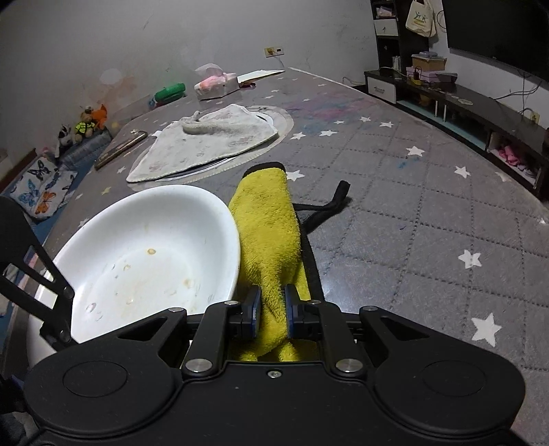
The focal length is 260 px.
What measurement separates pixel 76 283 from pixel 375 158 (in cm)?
36.4

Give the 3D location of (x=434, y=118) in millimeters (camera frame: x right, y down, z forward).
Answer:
(1253, -846, 1588)

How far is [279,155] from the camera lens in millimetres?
322

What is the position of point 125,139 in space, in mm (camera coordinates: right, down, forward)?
(-454, -267, 651)

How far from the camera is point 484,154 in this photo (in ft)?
3.910

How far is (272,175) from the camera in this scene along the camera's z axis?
8.28 inches

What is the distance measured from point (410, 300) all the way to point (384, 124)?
0.957 feet

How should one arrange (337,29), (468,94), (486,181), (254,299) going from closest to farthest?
1. (254,299)
2. (486,181)
3. (468,94)
4. (337,29)

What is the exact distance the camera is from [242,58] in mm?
1858

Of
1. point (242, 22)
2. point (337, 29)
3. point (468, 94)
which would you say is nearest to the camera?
point (468, 94)

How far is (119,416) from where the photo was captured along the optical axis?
0.103 feet

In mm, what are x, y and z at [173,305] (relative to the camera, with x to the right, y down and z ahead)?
(-78, 61, 181)

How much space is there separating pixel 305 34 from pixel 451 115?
56.56 inches

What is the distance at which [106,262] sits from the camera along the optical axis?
23.7 centimetres

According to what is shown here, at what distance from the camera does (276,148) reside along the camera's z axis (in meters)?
0.341

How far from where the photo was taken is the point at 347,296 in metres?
0.164

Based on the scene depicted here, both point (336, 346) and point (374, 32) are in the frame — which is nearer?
point (336, 346)

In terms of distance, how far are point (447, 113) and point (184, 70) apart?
2.167 metres

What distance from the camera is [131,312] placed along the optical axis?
0.183 meters

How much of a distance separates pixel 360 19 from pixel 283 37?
2.746ft

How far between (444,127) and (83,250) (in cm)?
209.6

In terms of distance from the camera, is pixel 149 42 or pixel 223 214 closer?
pixel 223 214

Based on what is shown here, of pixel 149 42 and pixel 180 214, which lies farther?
pixel 149 42
